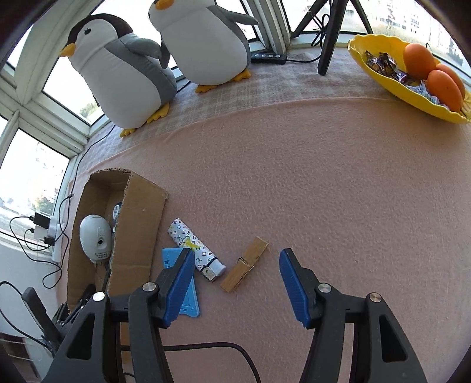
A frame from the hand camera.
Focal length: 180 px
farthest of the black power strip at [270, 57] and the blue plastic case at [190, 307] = The black power strip.
